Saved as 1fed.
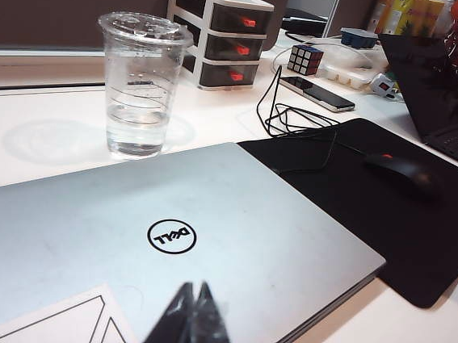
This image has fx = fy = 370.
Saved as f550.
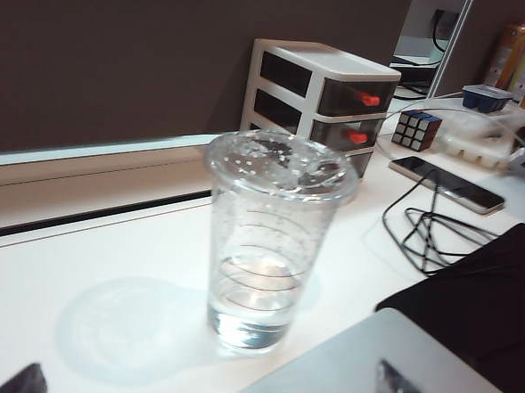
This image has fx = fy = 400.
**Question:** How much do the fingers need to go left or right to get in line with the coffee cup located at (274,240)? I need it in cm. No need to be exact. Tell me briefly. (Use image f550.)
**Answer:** Close to 2 centimetres to the right.

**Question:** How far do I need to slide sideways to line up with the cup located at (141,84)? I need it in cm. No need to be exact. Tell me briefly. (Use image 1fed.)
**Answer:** My estimate is 8 centimetres to the left.

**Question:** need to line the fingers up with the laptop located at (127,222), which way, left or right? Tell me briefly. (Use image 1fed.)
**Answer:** Confirmed: left.

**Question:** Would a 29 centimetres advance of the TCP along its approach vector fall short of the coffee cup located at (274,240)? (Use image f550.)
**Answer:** no

